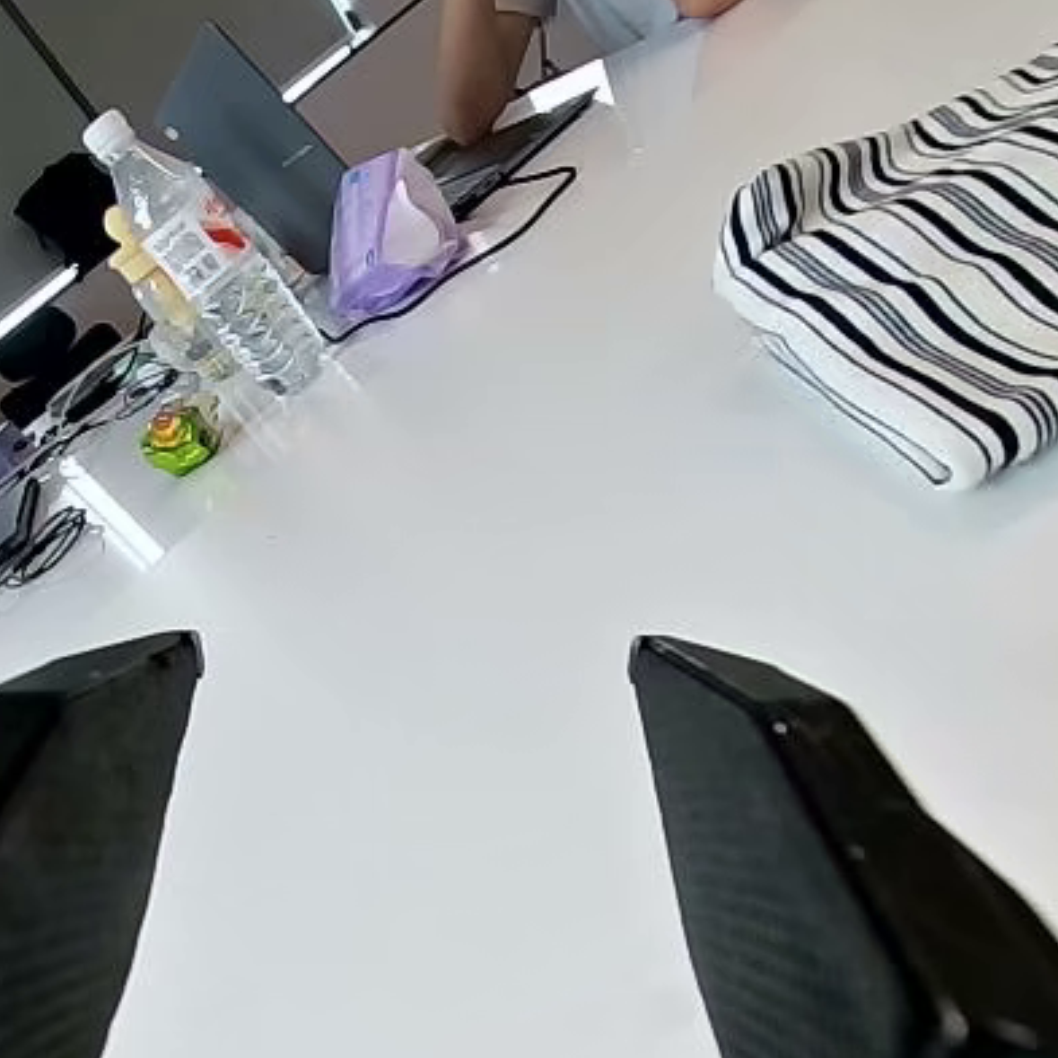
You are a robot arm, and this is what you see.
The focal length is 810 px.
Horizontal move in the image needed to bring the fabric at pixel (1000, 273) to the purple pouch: left.
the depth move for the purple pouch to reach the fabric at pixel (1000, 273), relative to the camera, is closer
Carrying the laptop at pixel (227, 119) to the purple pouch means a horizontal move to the right in the frame.
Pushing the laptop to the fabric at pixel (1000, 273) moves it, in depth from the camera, closer
